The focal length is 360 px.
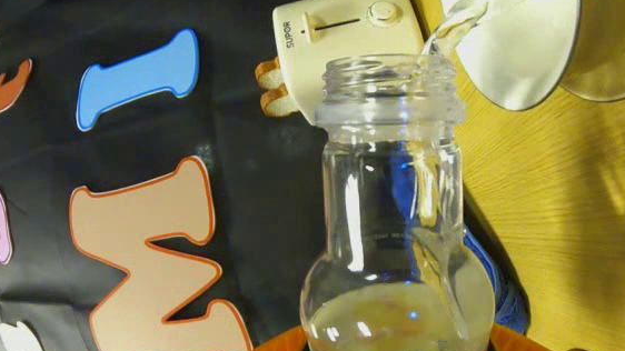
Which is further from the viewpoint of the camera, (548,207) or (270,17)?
(270,17)

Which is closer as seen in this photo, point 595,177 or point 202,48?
point 595,177

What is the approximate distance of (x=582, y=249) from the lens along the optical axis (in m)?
0.147

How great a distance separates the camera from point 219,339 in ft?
1.499

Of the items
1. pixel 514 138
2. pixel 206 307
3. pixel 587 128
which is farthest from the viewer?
pixel 206 307

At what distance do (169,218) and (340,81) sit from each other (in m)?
0.483

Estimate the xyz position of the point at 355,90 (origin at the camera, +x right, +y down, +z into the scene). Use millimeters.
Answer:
(10, -23, 84)

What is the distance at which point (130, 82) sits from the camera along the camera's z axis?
55.8 cm

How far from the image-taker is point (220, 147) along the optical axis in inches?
20.65

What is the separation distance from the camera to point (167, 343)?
1.502ft

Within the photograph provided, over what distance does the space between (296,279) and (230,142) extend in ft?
0.797

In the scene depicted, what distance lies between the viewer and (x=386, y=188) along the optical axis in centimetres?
8.5

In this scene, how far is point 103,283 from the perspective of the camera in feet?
1.583

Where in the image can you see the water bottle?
[396, 293]

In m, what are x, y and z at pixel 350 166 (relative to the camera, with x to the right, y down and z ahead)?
(0.009, -0.003, 0.087)

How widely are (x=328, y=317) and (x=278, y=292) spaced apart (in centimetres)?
40.9

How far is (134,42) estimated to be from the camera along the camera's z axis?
1.804 ft

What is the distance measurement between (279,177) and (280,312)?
217mm
